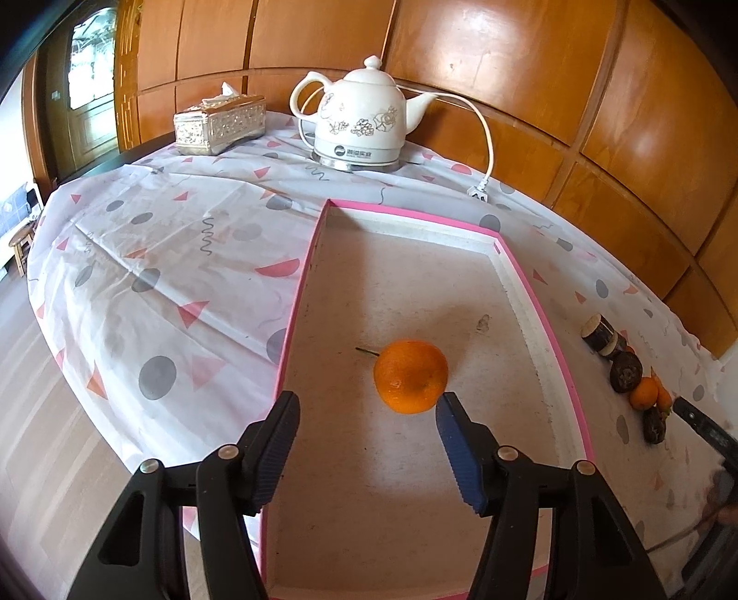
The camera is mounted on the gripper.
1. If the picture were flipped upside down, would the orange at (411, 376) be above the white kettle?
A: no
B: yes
B
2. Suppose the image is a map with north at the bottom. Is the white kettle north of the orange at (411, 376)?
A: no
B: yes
A
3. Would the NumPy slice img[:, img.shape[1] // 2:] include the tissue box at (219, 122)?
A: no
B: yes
A
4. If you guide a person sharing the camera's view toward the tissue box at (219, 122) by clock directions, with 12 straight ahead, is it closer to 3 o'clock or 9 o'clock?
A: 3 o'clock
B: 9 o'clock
B
